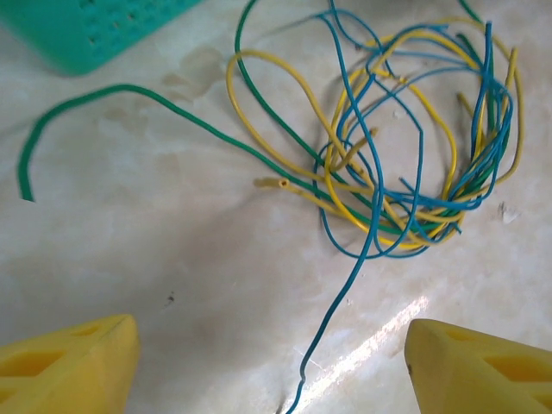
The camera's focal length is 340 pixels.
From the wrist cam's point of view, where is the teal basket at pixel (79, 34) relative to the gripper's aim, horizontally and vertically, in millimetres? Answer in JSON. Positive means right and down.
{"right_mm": -83, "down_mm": -77}
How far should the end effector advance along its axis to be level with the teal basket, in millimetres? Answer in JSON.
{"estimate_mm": 92}
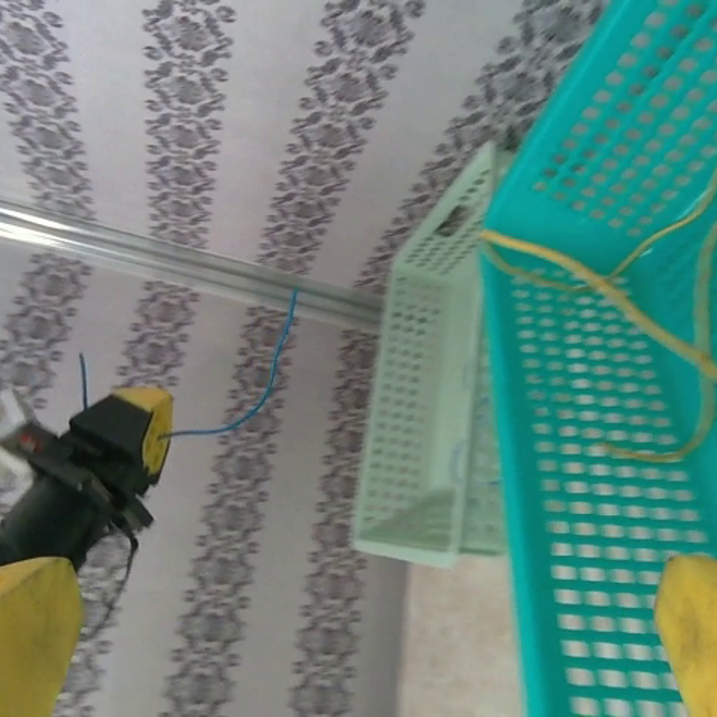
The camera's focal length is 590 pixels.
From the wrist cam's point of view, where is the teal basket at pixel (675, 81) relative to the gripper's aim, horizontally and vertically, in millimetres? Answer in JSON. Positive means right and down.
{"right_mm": 162, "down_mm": -74}
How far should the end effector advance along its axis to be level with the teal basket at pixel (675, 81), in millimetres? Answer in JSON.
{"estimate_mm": 269}
